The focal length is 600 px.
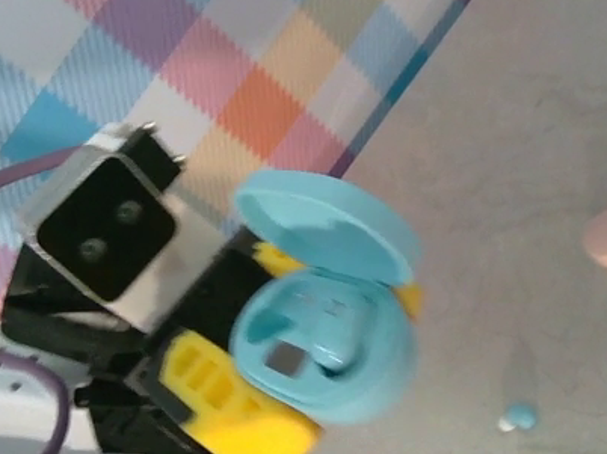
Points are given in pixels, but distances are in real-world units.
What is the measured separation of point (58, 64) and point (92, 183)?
521 millimetres

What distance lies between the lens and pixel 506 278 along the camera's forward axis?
499mm

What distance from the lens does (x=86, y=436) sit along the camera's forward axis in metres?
0.34

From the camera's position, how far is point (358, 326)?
5.82 inches

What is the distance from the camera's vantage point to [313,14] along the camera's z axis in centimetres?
76.0

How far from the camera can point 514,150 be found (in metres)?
0.58

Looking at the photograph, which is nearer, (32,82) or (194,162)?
(32,82)

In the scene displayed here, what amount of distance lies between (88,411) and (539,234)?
14.86 inches

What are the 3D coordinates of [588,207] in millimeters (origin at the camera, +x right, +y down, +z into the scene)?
(230, -15, 481)

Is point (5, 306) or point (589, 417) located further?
point (589, 417)

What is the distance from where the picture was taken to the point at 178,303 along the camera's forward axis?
0.23m

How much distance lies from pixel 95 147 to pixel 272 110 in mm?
576

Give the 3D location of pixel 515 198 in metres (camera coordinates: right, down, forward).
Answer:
(0.193, -0.025, 0.542)

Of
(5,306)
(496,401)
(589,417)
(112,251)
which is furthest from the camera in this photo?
(496,401)

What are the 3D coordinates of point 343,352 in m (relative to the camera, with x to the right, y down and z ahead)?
(0.010, 0.031, 0.143)

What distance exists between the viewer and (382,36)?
32.00 inches

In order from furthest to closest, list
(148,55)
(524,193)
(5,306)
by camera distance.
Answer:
(148,55) → (524,193) → (5,306)

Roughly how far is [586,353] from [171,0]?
1.832ft

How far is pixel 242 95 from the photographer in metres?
0.75

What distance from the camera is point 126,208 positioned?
0.665 ft

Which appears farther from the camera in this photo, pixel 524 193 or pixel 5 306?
pixel 524 193

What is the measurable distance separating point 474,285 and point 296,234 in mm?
386

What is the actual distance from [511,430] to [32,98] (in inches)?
22.55
